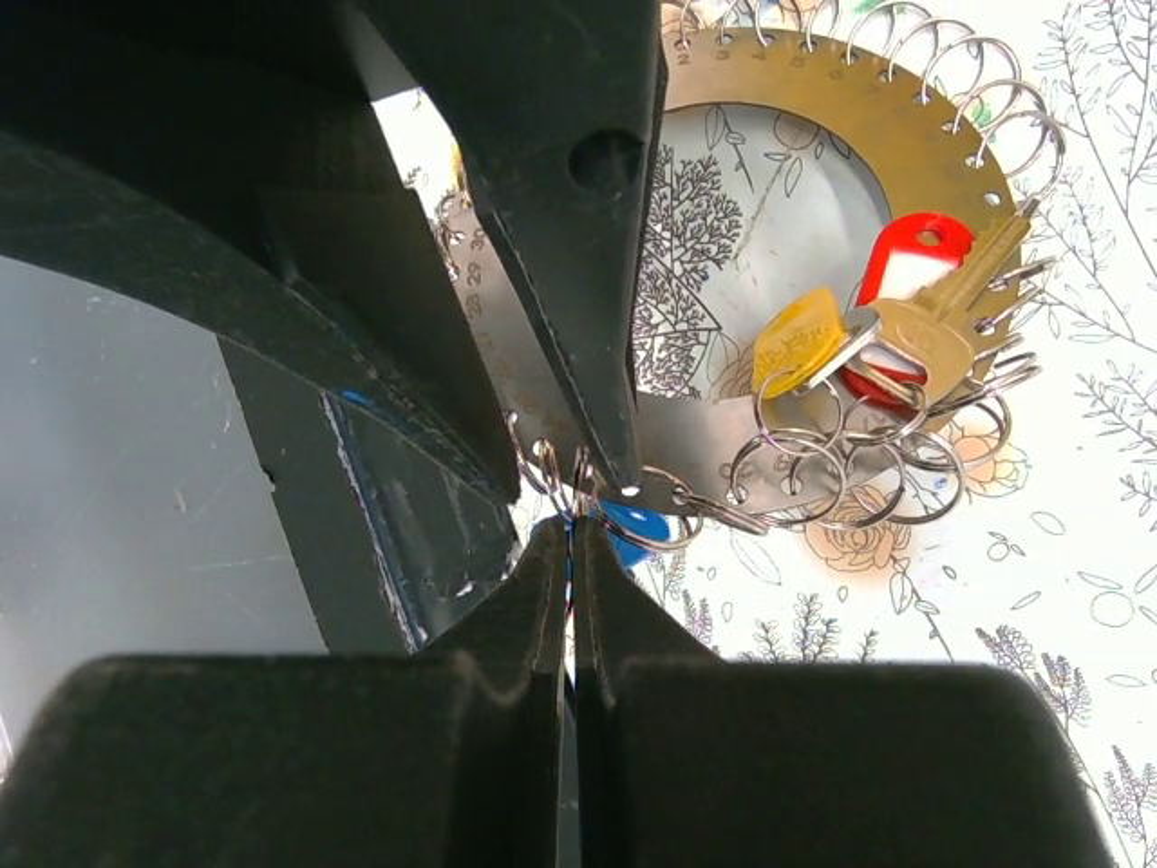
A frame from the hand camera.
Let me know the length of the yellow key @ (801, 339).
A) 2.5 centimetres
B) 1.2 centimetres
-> A)
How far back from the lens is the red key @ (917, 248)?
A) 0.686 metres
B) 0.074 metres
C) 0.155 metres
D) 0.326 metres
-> C)
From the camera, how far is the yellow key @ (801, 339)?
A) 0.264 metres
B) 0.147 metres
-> B)
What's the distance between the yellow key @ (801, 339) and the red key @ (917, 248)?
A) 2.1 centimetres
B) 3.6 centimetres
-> B)
